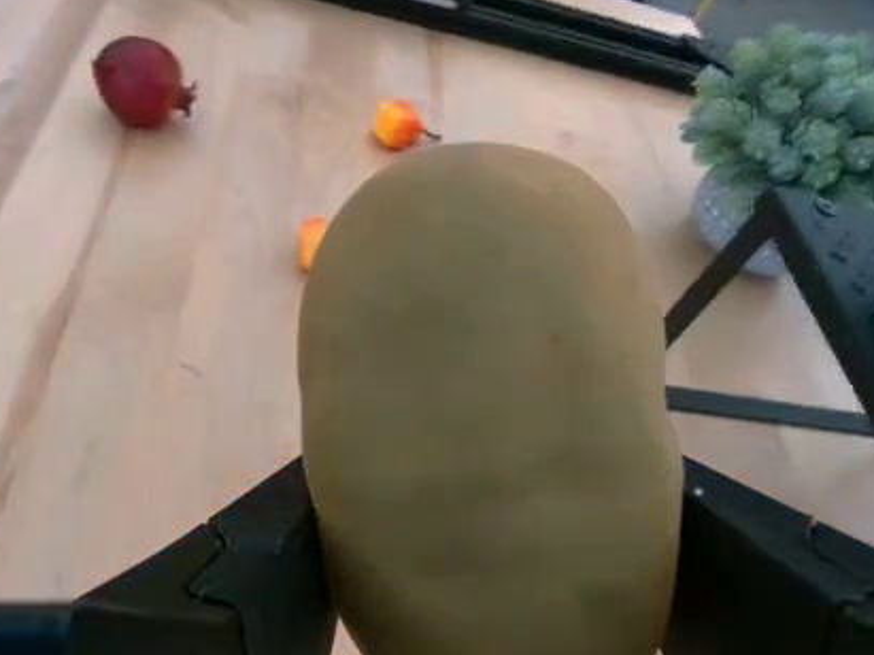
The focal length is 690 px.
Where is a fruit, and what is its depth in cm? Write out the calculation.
Position in the image: (488, 445)
Endpoints: (304, 455), (664, 407)
Apparent size = √((664 - 304)² + (455 - 407)²) = 363 px
True size ≈ 4.2 cm
Depth = focal length · true size / apparent size = 690 · 4.2 / 363 = 8.0 cm
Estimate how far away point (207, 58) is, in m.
0.467
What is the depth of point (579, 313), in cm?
7.4
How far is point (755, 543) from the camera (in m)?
0.069
